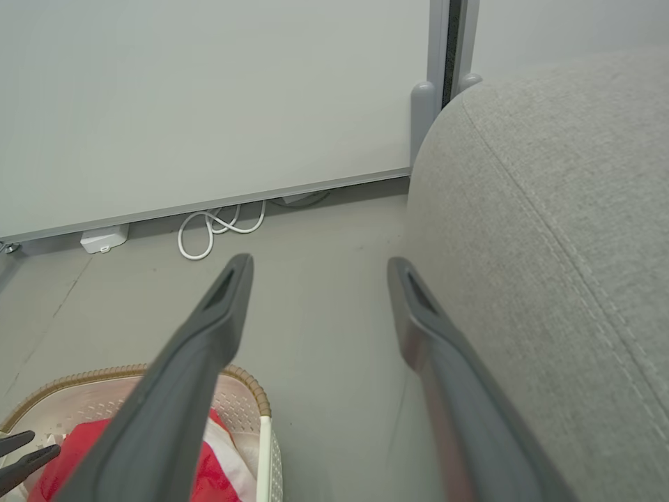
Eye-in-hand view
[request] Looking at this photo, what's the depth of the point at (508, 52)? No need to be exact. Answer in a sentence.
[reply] The estimated depth of the point at (508, 52) from the camera is 22 inches.
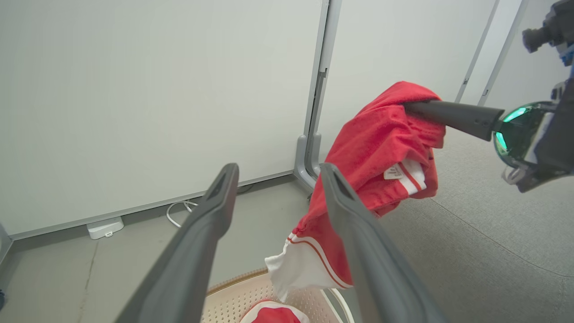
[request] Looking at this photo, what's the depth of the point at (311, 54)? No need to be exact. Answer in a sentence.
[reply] The estimated depth of the point at (311, 54) from the camera is 30 inches.
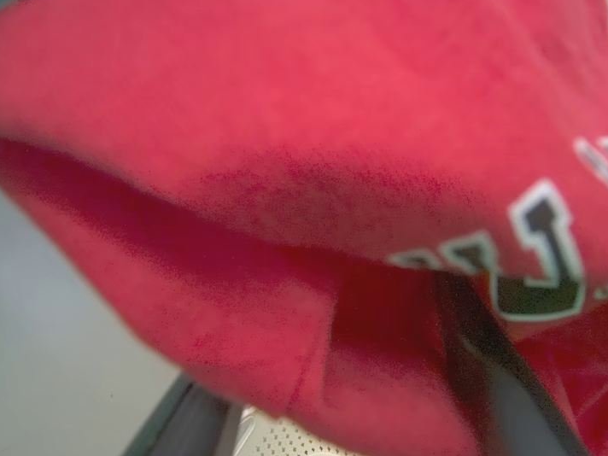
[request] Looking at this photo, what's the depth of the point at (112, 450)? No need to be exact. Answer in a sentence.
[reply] The estimated depth of the point at (112, 450) from the camera is 25 inches.
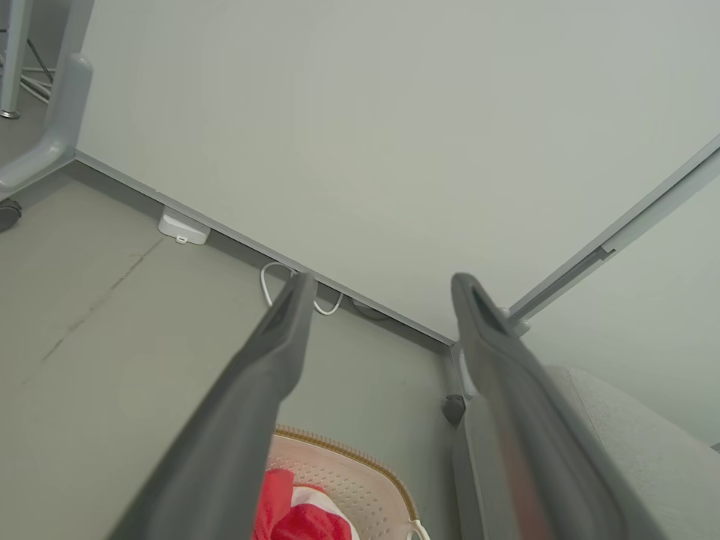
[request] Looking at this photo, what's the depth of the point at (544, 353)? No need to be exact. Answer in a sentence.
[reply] The estimated depth of the point at (544, 353) from the camera is 38 inches.
